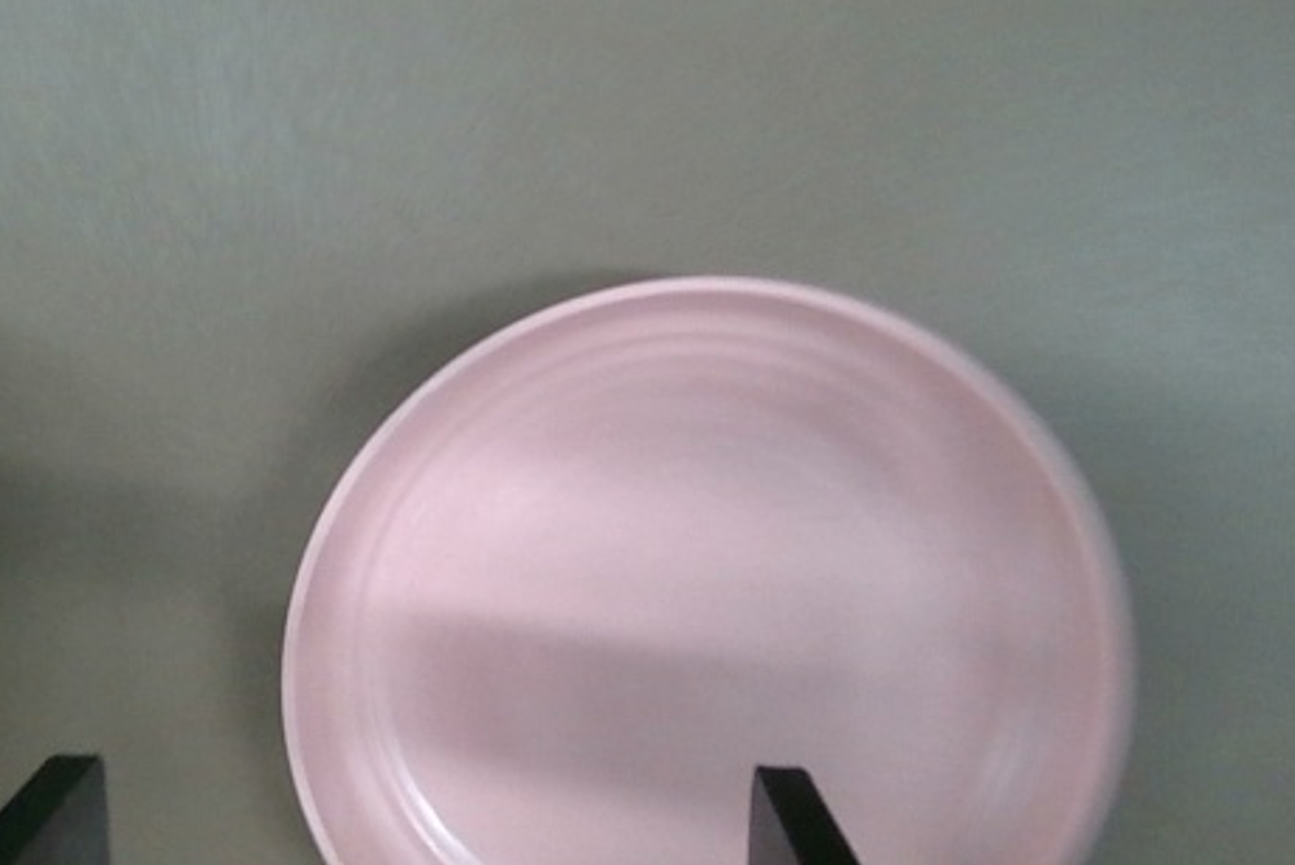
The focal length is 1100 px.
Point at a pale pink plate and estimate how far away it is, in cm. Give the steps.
Position in the image: (716, 655)
Opposite edges: (309, 820), (1090, 499)
Size in pixels = √((1090 - 309)² + (820 - 499)²) = 844 px
Physical size ≈ 21.3 cm
Distance from the camera = focal length × physical size / size in pixels = 1100 × 21.3 / 844 = 27.8 cm
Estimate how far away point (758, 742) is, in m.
0.286
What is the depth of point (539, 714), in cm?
28.5
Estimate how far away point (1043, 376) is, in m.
0.271
